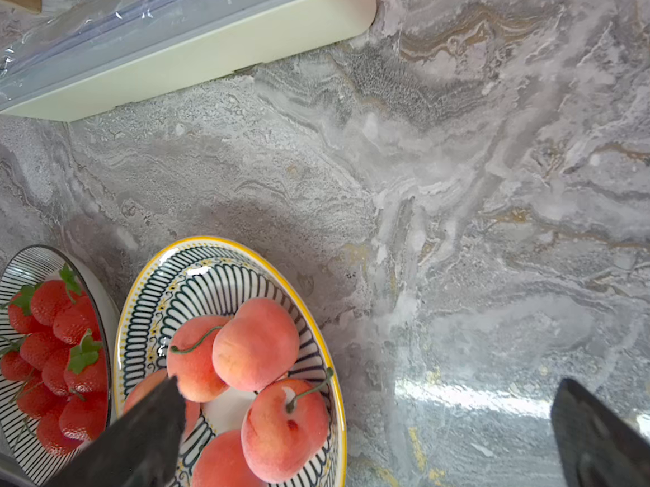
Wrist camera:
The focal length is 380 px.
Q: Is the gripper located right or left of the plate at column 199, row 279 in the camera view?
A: Right.
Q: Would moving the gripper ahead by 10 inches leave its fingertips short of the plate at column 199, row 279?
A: No.
